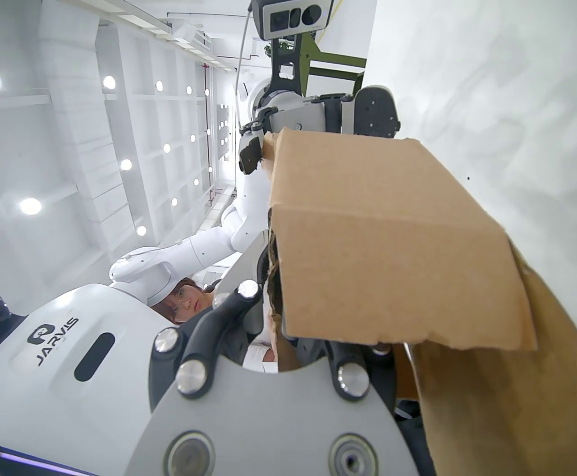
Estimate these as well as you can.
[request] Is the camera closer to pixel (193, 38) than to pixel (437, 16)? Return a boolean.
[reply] False
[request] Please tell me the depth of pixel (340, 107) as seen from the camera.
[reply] Approx. 19.4 cm.
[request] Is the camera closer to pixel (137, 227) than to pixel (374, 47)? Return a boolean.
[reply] False
